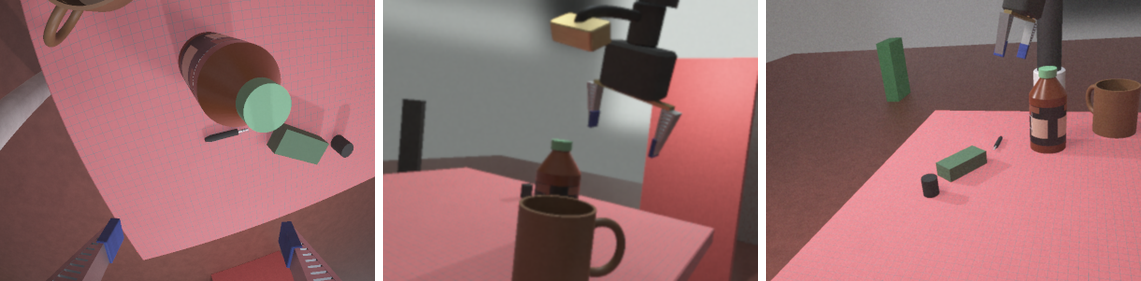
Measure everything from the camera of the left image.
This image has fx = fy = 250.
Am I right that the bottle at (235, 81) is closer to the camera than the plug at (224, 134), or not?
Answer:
Yes
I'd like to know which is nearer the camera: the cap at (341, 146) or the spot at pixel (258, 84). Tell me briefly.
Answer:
Looks like the spot at pixel (258, 84).
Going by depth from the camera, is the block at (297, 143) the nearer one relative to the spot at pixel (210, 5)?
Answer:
No
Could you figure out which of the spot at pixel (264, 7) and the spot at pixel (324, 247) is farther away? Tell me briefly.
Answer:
The spot at pixel (324, 247), I'd say.
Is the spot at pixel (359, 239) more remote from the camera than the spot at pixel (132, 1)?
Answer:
Yes
